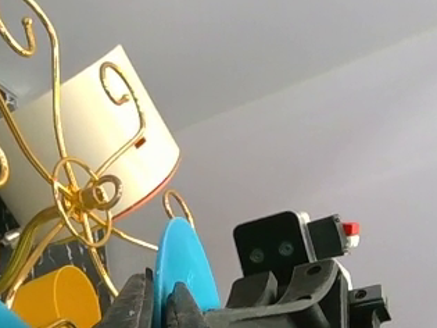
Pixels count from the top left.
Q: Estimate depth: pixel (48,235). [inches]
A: 12.9 in
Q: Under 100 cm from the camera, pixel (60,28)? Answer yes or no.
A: Yes
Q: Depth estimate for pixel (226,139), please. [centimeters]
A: 104.5 cm
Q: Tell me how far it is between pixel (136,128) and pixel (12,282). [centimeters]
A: 35.4 cm
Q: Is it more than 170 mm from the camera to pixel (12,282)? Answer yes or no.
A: Yes
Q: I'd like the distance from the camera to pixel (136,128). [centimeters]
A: 66.2 cm
